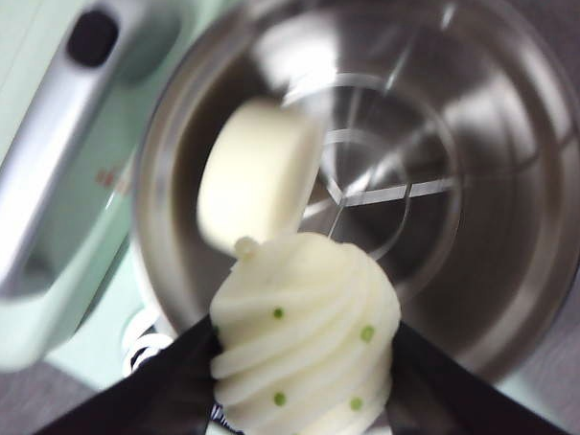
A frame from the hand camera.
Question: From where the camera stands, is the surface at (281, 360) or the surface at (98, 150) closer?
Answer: surface at (281, 360)

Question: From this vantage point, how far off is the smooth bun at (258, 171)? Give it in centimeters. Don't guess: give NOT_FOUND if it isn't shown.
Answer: 15.7

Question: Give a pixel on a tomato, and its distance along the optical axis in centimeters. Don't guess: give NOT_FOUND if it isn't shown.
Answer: NOT_FOUND

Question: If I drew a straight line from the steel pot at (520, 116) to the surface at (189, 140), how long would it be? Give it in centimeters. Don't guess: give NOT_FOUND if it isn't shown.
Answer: 12.3

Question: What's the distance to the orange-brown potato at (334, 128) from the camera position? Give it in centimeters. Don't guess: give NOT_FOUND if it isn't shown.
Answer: NOT_FOUND

